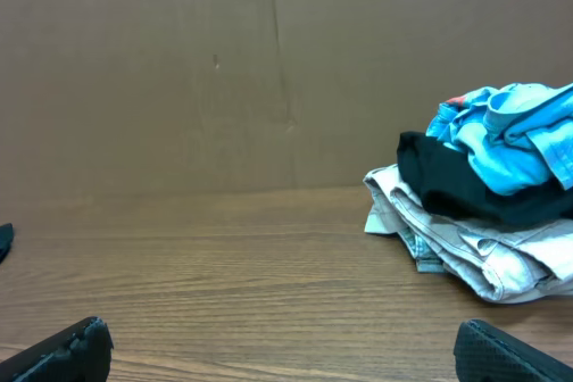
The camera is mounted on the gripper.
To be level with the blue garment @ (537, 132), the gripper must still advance 22.6 cm.
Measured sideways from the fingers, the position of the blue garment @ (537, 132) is 20.7 cm to the right.
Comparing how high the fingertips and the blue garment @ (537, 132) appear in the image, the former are lower.
